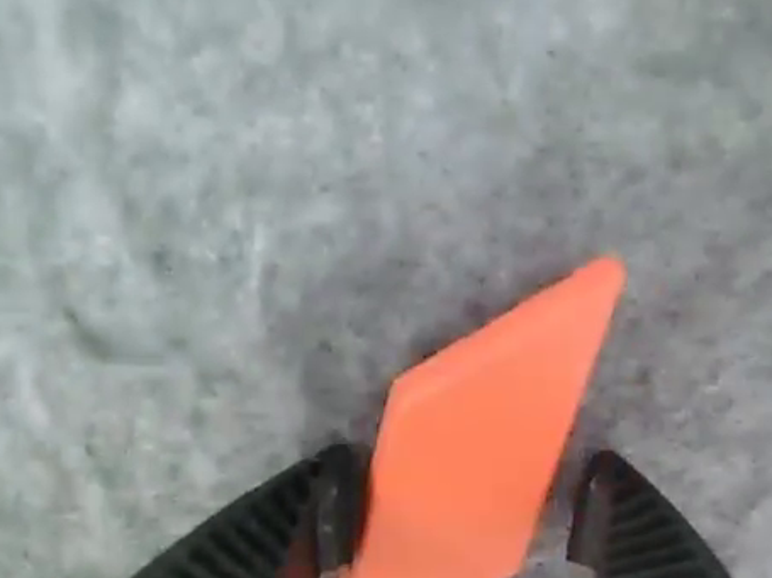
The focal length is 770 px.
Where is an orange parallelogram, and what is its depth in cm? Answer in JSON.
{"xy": [475, 424], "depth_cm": 11.7}
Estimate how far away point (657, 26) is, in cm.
10.7
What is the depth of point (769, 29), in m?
0.108
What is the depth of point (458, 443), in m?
0.118
